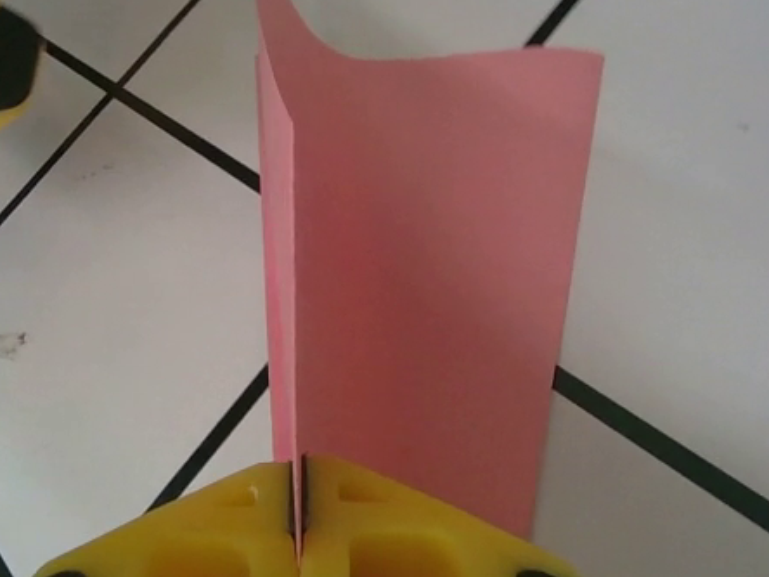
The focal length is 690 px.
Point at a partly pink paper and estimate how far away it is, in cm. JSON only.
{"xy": [426, 179], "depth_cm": 14.2}
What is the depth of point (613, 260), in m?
0.122
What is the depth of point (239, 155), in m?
0.170
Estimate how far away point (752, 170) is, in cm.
11.9
